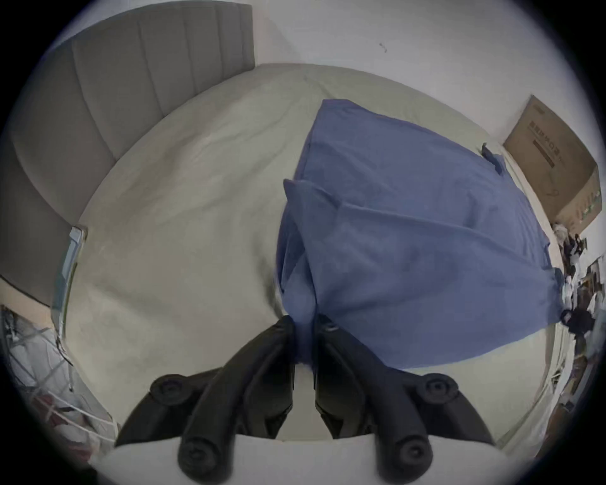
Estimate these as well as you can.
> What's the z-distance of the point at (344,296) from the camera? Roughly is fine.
It's about 14 centimeters away.
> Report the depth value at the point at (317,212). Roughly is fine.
Its depth is about 15 centimeters.
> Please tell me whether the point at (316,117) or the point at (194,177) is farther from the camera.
The point at (316,117) is more distant.
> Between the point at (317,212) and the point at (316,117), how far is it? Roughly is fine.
Roughly 18 centimeters in a straight line.
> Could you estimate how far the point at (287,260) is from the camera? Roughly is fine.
Close to 13 centimeters.
